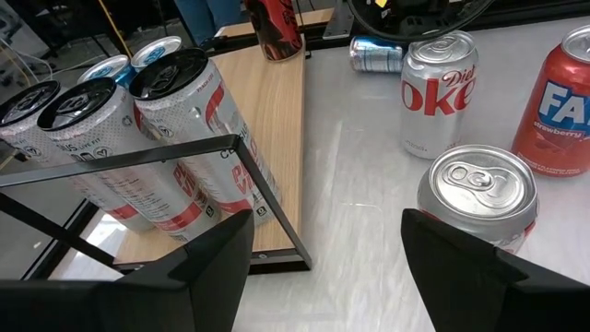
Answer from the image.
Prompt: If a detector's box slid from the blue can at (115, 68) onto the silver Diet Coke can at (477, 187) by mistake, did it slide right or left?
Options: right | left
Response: right

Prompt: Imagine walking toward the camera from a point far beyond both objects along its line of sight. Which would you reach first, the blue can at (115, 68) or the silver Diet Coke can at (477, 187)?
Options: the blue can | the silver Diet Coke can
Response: the blue can

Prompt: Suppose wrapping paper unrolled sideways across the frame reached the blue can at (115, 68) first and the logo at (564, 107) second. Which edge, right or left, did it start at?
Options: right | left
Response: left

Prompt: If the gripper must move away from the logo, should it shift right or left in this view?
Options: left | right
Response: left

